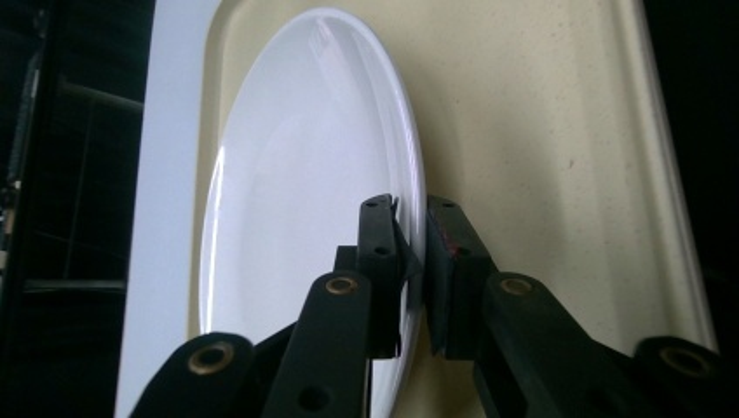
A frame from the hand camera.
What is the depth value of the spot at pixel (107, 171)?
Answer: 60.1 inches
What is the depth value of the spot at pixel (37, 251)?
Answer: 54.4 inches
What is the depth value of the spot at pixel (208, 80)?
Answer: 11.4 inches
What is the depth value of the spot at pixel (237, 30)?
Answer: 11.2 inches
